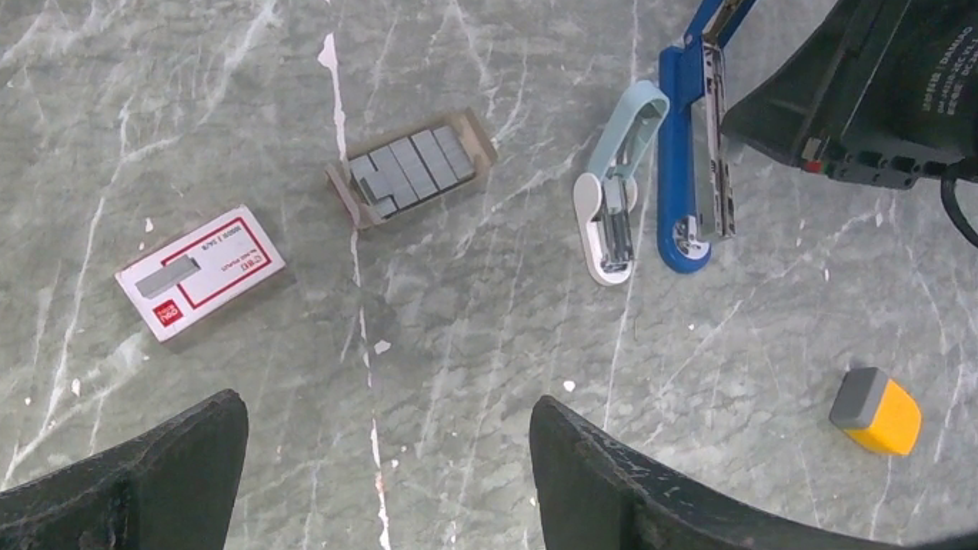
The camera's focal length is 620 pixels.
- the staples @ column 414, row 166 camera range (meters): 0.339
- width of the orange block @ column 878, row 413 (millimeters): 58
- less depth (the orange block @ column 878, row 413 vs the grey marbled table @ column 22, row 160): grey marbled table
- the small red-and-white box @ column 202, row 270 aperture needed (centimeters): 3.7
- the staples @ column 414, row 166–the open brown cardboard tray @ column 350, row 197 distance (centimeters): 4.5
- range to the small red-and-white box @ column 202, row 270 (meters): 0.287
